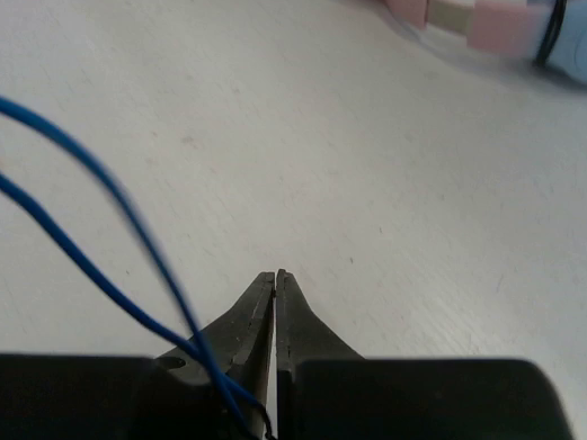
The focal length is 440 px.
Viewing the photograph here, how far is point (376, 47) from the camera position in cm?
28.3

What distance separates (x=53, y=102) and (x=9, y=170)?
0.050m

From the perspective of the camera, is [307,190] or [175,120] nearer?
[307,190]

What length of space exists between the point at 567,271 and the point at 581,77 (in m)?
0.119

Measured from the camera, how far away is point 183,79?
0.268 metres

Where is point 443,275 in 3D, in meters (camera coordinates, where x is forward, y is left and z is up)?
(0.204, -0.070, -0.026)

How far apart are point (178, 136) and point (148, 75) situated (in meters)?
0.054

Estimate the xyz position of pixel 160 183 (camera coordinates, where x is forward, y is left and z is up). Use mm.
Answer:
(229, 69, 19)

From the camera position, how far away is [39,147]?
240mm

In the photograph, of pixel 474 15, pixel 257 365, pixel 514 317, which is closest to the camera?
pixel 257 365

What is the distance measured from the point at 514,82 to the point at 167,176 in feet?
0.695

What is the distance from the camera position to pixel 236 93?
0.262 metres

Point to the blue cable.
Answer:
(45, 224)

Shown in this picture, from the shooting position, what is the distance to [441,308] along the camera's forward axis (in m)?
0.196

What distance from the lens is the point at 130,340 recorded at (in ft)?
0.614

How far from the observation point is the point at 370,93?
0.262 m

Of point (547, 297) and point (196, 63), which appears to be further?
point (196, 63)

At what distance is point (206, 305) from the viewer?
0.641ft
